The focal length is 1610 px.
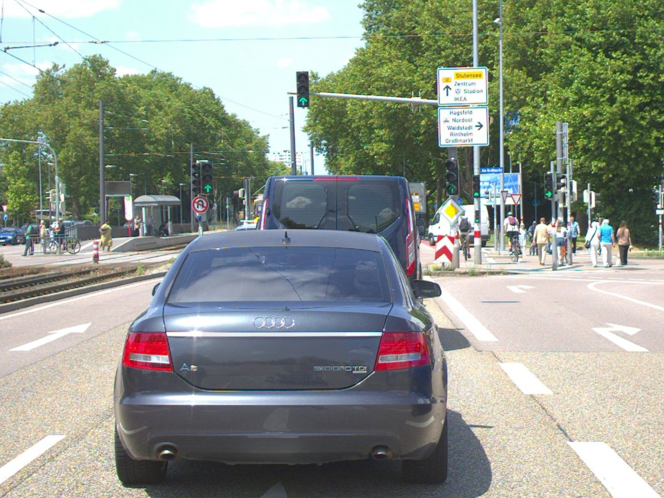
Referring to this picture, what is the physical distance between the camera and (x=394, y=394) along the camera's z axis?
26.9 feet

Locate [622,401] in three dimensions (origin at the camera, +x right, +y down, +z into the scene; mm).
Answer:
(2419, 1261, 13346)

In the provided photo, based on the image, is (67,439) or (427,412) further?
(67,439)

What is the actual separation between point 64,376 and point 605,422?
5.71 metres

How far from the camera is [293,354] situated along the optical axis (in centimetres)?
822

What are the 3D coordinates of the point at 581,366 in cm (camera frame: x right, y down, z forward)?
(259, 121, 1662)

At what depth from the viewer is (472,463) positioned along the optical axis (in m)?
9.96

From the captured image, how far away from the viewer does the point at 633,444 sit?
10.8 meters

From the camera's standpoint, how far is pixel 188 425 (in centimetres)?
809

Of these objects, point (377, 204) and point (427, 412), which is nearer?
point (427, 412)

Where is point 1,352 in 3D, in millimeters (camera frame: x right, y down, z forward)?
(-3799, 1175, 18595)

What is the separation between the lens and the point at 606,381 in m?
15.1

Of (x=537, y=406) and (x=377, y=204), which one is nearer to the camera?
(x=537, y=406)

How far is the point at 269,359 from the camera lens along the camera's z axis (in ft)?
27.1

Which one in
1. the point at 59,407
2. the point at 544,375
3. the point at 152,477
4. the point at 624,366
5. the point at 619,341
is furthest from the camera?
the point at 619,341

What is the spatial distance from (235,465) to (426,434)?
983mm

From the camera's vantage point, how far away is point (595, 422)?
11947mm

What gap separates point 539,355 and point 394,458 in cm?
1006

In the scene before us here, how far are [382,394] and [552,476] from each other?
184 centimetres

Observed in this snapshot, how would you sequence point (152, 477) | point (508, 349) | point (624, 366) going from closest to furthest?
1. point (152, 477)
2. point (624, 366)
3. point (508, 349)

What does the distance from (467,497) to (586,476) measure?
1.01 m

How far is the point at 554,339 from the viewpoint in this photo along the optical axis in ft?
65.7

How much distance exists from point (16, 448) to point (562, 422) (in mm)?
4027
